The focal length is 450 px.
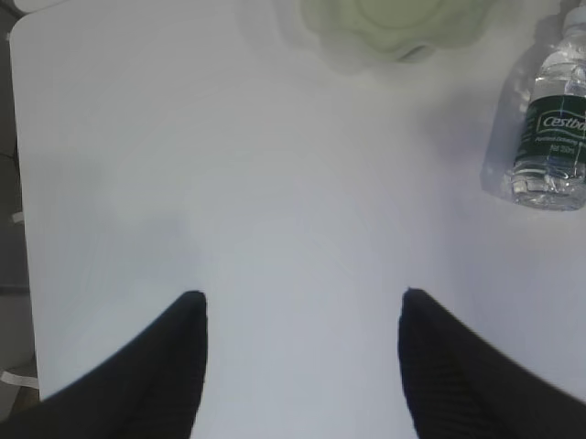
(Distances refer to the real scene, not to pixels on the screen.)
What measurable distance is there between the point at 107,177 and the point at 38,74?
0.167 meters

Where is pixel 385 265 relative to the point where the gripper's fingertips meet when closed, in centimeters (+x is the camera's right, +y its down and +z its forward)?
(8.4, 2.6, 30.4)

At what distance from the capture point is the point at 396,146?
1.461 ft

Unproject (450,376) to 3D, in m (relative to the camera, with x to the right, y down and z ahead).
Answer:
(0.030, 0.032, 0.085)

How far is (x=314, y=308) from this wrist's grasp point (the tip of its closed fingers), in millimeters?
317

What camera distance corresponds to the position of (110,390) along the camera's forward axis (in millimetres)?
74

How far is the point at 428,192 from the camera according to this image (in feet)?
1.413

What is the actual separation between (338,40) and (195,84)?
0.163m

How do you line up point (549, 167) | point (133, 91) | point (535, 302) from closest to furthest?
point (549, 167) → point (535, 302) → point (133, 91)

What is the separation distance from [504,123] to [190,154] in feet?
1.040

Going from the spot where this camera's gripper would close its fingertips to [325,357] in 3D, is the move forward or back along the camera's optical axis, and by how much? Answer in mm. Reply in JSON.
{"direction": "forward", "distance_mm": 298}

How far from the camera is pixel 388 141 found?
17.64 inches

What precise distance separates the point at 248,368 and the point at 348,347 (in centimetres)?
9.7

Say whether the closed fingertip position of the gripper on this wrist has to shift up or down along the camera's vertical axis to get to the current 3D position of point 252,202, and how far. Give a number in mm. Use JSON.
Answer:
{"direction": "up", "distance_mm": 34}

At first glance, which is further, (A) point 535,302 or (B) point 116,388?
(A) point 535,302

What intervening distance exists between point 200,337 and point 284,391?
340mm

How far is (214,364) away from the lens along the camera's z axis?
437 mm

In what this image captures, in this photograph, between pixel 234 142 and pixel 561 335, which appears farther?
pixel 234 142

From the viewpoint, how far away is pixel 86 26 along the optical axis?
54.5cm

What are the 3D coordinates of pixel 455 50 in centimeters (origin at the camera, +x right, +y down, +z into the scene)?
(16.2, -15.4, 45.4)

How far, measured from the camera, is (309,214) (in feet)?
1.470

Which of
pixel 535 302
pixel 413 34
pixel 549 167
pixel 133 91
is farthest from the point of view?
pixel 133 91

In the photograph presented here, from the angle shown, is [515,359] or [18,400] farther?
[18,400]

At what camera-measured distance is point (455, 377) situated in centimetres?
8.3

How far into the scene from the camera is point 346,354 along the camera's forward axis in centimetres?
41.6

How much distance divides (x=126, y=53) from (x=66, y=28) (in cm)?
9.2

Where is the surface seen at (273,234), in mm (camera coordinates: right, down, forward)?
(-21, 30, 451)
